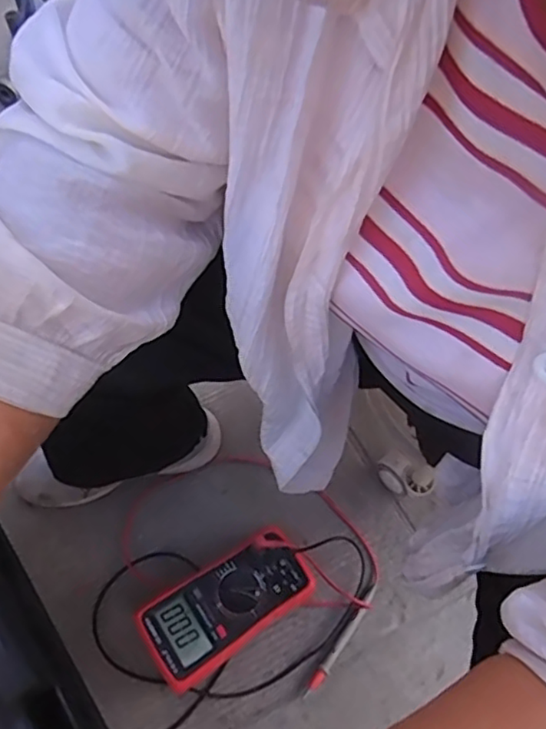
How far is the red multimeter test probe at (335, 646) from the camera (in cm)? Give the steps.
Edge pixels: (375, 583), (308, 693)
Physical size ≈ 14.9 cm
Size in pixels = √((375 − 308)² + (693 − 583)²) = 129 px
Focal length ≈ 610 px
Distance from the camera = focal length × physical size / size in pixels = 610 × 14.9 / 129 = 70.5 cm
